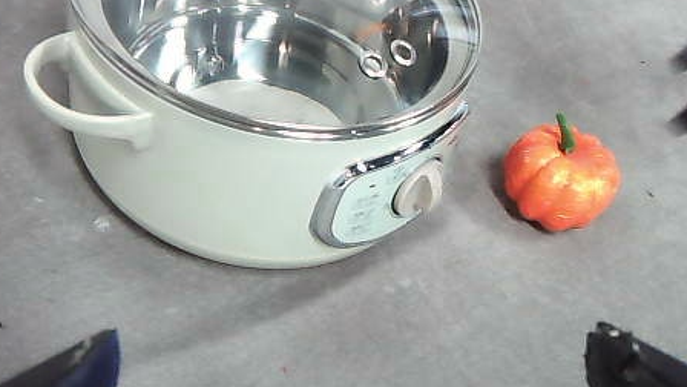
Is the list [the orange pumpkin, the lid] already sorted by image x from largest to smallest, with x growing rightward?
Yes

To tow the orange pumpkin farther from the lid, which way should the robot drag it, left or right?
Right

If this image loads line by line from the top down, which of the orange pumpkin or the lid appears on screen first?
The lid

